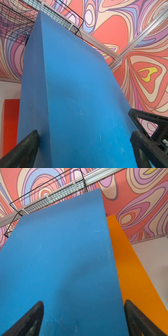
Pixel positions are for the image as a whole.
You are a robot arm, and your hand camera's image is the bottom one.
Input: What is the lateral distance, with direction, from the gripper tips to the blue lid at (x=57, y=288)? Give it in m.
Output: left: 0.04 m
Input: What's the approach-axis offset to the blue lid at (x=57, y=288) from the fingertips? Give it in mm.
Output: about 27 mm
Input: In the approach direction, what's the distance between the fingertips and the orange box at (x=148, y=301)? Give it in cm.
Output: about 6 cm
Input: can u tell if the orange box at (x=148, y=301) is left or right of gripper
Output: right
